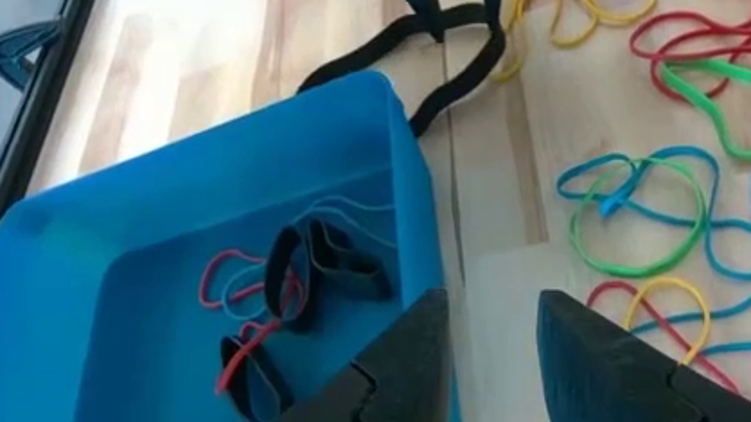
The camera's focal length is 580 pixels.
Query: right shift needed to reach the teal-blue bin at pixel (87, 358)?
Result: no
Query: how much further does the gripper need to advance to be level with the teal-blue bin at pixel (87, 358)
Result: about 0.204 metres
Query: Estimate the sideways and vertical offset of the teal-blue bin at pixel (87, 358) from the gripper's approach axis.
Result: left: 0.227 metres / down: 0.148 metres
